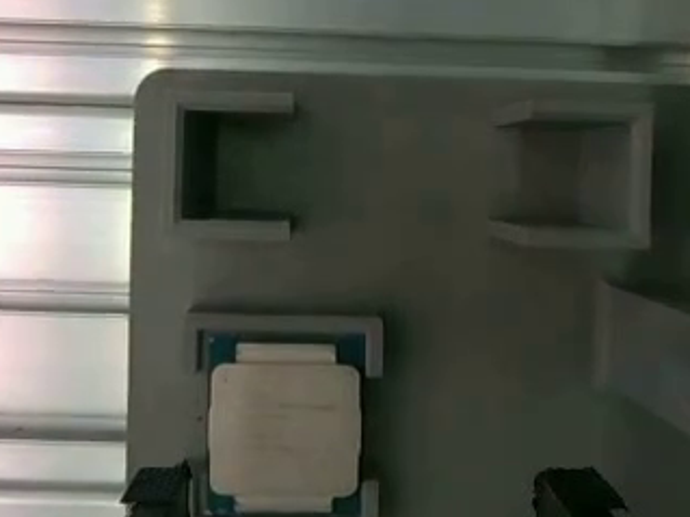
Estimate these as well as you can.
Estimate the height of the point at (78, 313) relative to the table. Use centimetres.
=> 0.0
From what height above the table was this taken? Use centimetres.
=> 26.4
